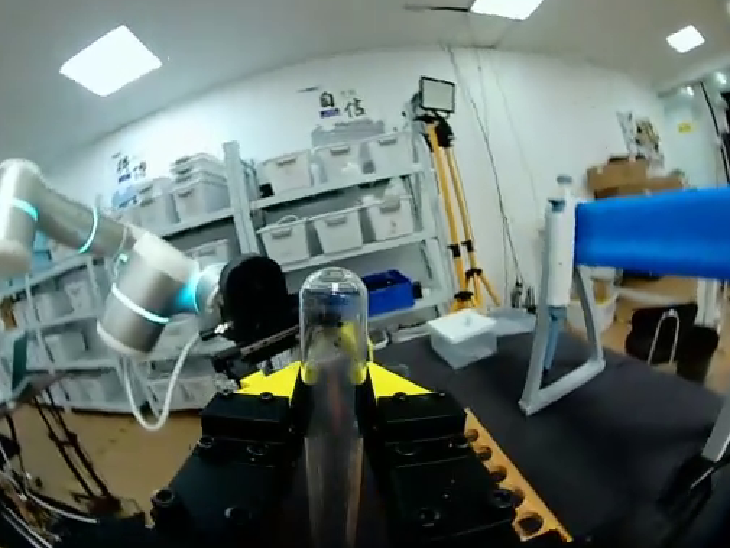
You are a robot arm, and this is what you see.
Checking: how far is the spot at pixel (418, 70) from my camera right now? [cm] Answer in JSON.
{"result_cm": 225}
Give me the range from the camera to the spot at pixel (396, 255). [cm] Answer in JSON.
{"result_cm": 238}
What is the direct line distance between the spot at pixel (396, 255) and the spot at pixel (340, 10)? [cm] Answer in JSON.
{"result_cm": 193}
Is the spot at pixel (340, 10) at a shallower depth than the spot at pixel (201, 20)? Answer in JSON.
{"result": false}
Is the spot at pixel (412, 140) more remote from the camera than the spot at pixel (477, 243)? Answer in JSON.
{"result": false}
So is the spot at pixel (518, 130) further from the camera than 600cm, would you say? Answer in JSON.
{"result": false}
